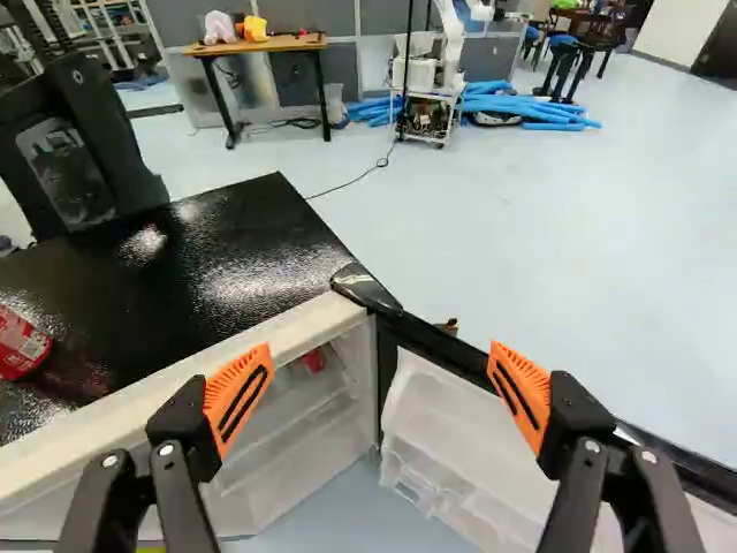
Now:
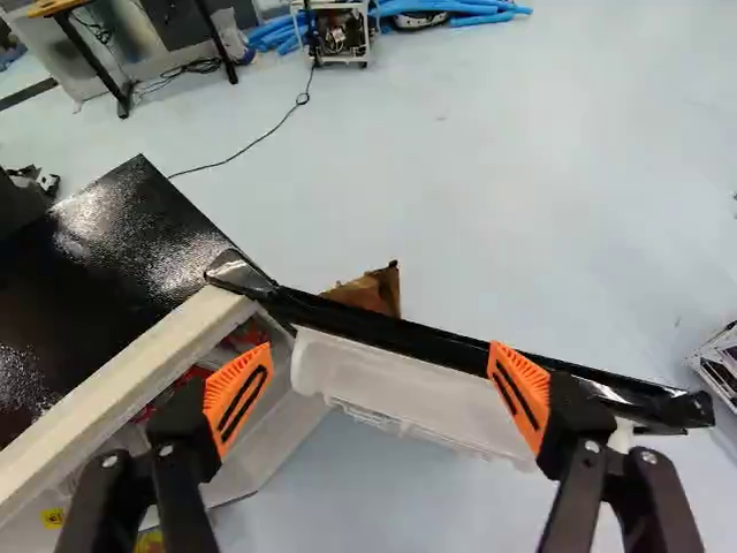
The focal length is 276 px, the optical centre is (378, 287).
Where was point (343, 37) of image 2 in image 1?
[428, 121]
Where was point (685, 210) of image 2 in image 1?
out of view
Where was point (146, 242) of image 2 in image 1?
[277, 241]
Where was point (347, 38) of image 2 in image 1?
[431, 123]
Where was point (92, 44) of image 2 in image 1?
[223, 87]
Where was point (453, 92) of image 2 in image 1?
[519, 181]
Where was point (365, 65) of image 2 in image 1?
[442, 146]
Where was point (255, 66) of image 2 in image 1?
[347, 131]
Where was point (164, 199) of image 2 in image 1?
[294, 211]
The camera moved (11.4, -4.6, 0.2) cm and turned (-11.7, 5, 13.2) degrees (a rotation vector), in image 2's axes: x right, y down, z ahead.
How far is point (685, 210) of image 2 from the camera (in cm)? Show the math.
Same point in image 1: out of view, so can't triangulate
Depth by eye ≈ 134.3 cm
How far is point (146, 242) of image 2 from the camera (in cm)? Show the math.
Same point in image 1: (277, 241)
Lens distortion: small
Corrected for the turn = (277, 241) rotated by (11.7, -5, -13.2) degrees = (228, 208)
Disparity in x = 228 - 146 = 82 px
Pixels from centre = 228 - 378 = -150 px
Depth = (focal length · move right - pixels from centre · move ahead) / disparity = (276 · 11.4 - (-150) · 0.2) / 82 = (3146.4 - (-30)) / 82 = 3176.4 / 82 = 38.7 cm
